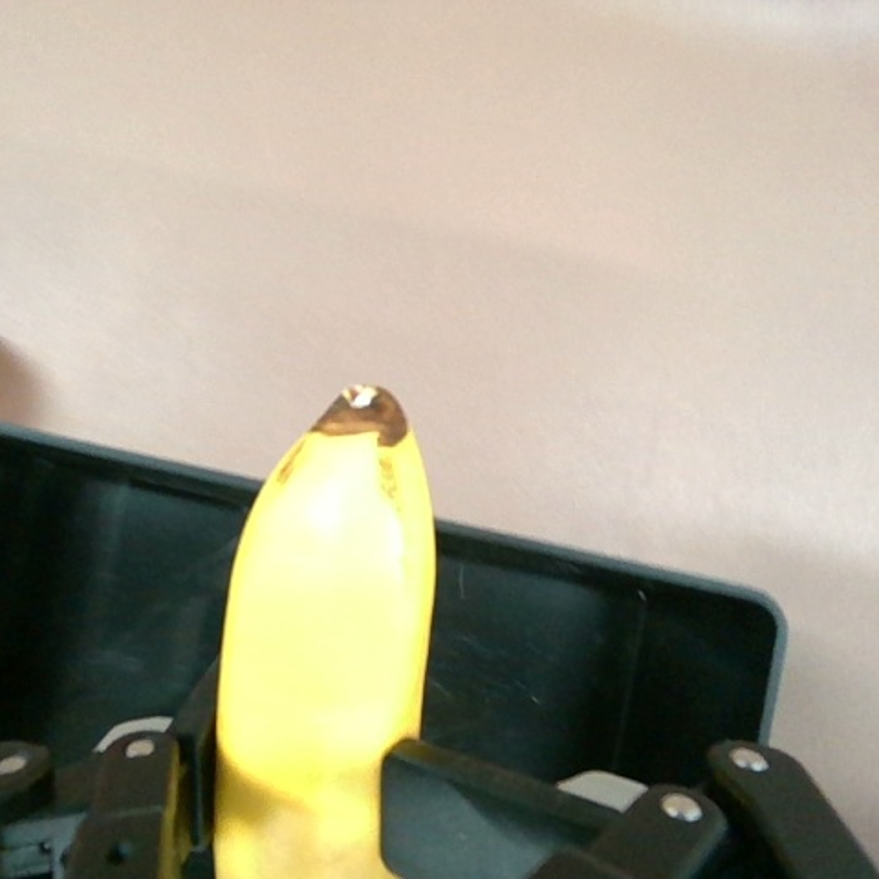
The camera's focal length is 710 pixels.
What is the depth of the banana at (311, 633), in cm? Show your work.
True span ≈ 3.5 cm
Edge pixels: (223, 624), (429, 646)
Span in the image = √((429 - 223)² + (646 - 624)²) = 207 px
Depth = focal length × true span / span in the image = 710 × 3.5 / 207 = 12.0 cm
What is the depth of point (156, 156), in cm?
35.7
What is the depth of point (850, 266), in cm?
34.4
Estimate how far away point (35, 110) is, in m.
0.360
